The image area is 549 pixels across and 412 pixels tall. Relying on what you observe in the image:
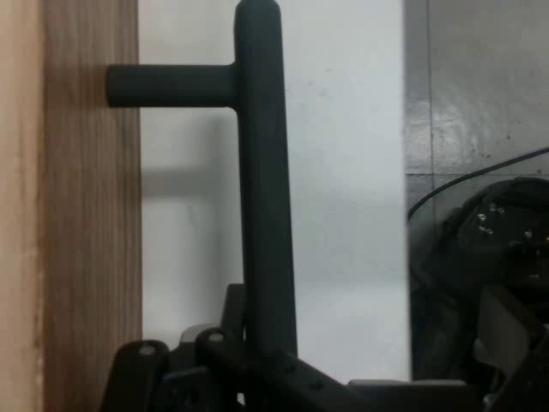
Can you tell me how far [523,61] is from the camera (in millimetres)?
870

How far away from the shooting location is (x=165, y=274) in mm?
221

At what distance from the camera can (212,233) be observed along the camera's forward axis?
0.223m

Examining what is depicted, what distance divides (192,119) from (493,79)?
77.0 cm

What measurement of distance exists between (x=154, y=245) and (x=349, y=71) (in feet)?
0.378

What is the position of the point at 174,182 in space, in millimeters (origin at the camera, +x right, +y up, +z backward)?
(-44, 10, -225)

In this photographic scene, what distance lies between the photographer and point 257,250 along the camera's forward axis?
133 mm

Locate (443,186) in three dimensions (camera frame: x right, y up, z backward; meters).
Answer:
(0.271, 0.030, -0.842)

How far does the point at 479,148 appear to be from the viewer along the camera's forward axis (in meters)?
0.852

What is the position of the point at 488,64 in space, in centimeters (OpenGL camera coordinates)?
(35.3, 23.3, -86.8)

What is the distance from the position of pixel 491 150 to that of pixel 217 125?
732 millimetres

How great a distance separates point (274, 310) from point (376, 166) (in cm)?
11.8

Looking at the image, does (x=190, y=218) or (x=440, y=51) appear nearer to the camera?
(x=190, y=218)

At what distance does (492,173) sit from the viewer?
0.849 meters

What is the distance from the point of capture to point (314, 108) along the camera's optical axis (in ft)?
0.760

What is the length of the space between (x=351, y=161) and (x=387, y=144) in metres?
0.018

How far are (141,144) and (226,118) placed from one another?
0.038 meters

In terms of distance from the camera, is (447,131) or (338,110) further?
(447,131)

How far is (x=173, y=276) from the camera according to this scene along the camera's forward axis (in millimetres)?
221

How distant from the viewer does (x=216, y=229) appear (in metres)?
0.223
